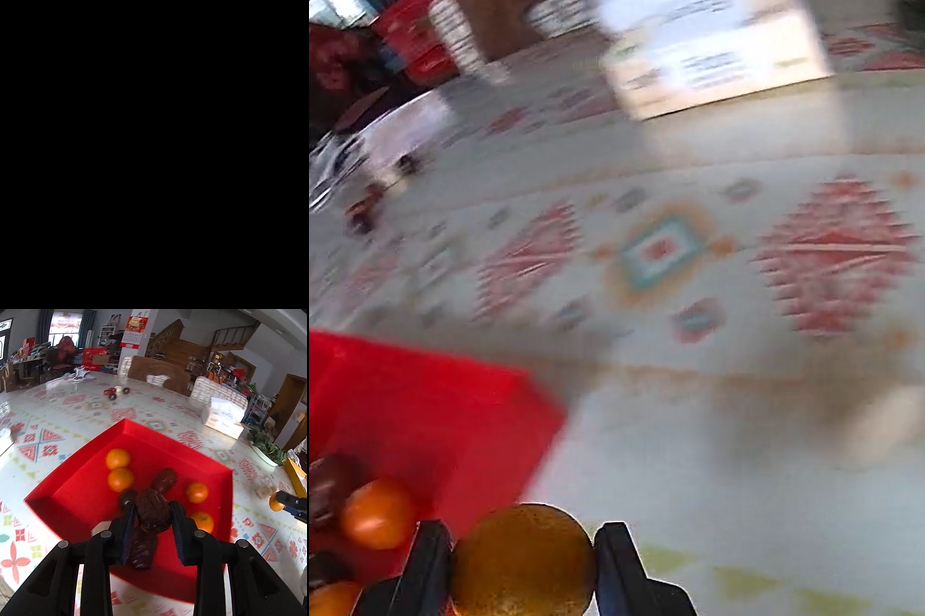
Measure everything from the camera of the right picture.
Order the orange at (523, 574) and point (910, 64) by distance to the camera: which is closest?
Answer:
the orange at (523, 574)
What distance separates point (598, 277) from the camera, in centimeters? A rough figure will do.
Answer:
29cm
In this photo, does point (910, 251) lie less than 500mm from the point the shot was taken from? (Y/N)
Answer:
Y
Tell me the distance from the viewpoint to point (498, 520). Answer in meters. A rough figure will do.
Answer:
0.11m
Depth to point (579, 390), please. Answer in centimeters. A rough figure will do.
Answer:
24cm
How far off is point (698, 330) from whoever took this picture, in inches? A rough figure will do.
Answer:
9in
